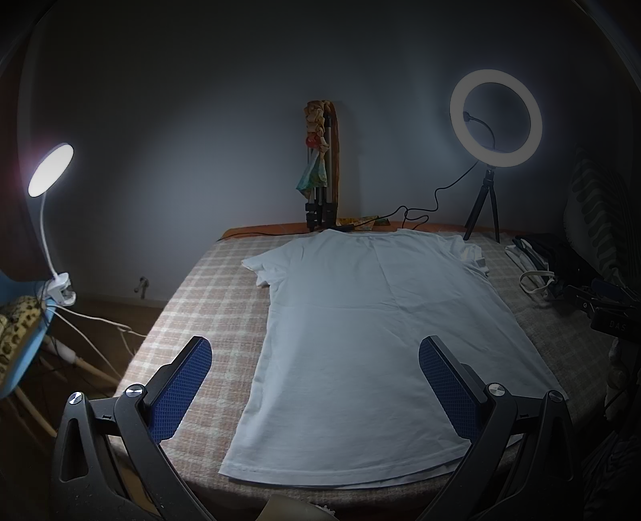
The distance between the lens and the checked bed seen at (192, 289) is 44.7 cm.
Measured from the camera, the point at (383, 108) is 52.6 cm away.
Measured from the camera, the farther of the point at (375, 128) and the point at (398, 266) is the point at (375, 128).
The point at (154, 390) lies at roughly 6.2 cm from the camera.
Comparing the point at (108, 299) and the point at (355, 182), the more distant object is the point at (108, 299).
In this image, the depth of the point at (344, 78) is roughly 49.1 cm.
